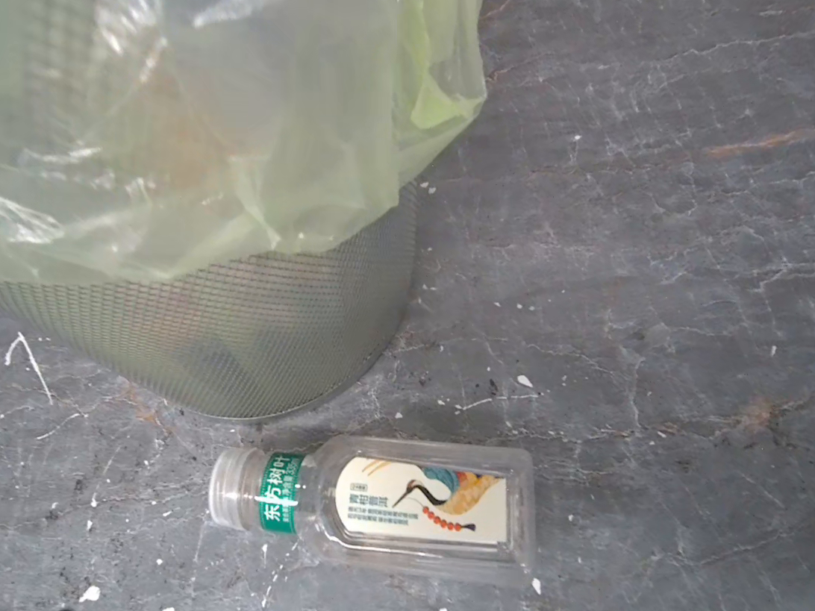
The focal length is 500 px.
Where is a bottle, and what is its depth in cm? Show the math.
Pixel: (394, 505)
Opposite edges: (210, 493), (533, 518)
Size in the image = sqrt((533 - 210)^2 + (518 - 493)^2) = 324 px
Actual size: about 15.9 cm
Depth = focal length * actual size / size in the image = 500 * 15.9 / 324 = 24.5 cm
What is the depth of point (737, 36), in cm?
36.3
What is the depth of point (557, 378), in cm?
29.8
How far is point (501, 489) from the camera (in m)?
0.22
